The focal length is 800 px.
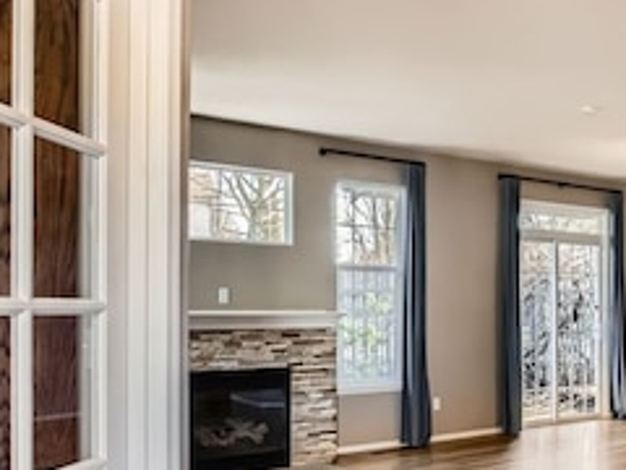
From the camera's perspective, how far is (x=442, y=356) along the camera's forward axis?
7418mm

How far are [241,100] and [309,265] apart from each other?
1579mm

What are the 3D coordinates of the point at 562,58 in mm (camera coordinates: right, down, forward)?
(1455, -1016, 4541)

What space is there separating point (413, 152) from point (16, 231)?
6030 millimetres

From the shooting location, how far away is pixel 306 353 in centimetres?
650

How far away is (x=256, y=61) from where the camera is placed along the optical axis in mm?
4883

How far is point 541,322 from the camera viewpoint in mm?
8286

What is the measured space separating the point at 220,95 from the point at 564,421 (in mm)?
4997

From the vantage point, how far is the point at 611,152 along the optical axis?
7.18m

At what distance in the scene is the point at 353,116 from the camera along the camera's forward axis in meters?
6.18

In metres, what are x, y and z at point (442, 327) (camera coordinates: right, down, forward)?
(1.24, 0.88, 7.42)

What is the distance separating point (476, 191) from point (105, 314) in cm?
631

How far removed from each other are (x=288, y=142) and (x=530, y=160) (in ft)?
8.22

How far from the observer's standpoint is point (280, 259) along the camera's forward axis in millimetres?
6699

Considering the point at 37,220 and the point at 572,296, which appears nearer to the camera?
the point at 37,220

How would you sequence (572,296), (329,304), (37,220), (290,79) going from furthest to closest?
1. (572,296)
2. (329,304)
3. (290,79)
4. (37,220)

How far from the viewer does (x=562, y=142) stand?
269 inches

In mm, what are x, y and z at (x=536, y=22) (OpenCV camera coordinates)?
(1134, -1062, 3973)

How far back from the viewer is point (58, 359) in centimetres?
169

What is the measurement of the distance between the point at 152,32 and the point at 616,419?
7676mm

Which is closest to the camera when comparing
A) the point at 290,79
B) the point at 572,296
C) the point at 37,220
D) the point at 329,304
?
the point at 37,220

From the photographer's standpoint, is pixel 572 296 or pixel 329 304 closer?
pixel 329 304
